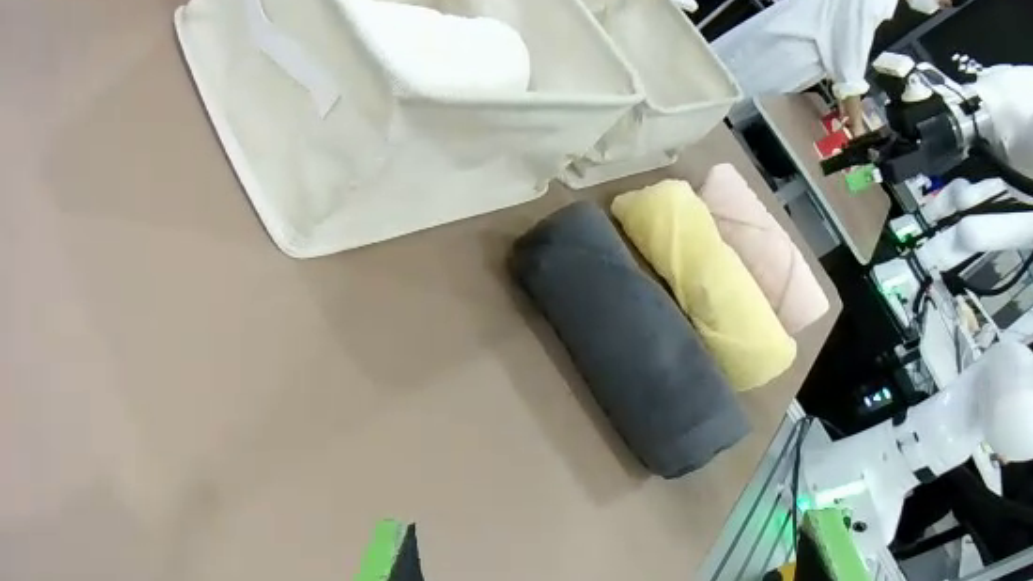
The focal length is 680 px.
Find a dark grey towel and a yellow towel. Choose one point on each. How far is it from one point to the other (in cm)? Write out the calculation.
Dark grey towel: pixel (652, 378), depth ≈ 46.6 cm
Yellow towel: pixel (669, 224), depth ≈ 62.2 cm
Gap across the image ≈ 13.7 cm
Depth gap = 62.2 - 46.6 = 15.6 cm
Distance = √(gap across the image² + depth gap²) = √(13.7² + 15.6²) = 20.8 cm
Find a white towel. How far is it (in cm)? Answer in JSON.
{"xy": [440, 55], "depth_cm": 44.0}
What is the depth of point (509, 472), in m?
0.415
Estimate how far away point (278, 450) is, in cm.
31.0
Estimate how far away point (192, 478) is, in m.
0.270
